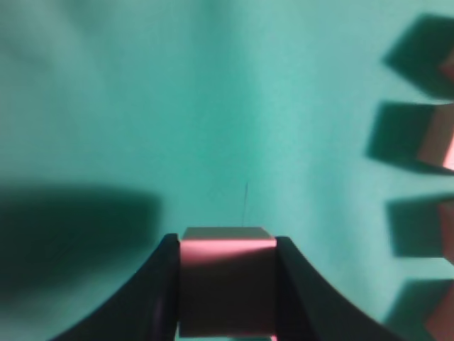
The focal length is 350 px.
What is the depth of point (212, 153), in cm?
18.3
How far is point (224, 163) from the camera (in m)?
0.18
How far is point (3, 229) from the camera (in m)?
0.20
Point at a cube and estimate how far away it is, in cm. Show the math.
Position in the image: (228, 285)
Edge pixels: (180, 282), (274, 282)
Apparent size = 274 - 180 = 94 px
True size ≈ 2.9 cm
Depth = focal length × true size / apparent size = 350 × 2.9 / 94 = 10.8 cm
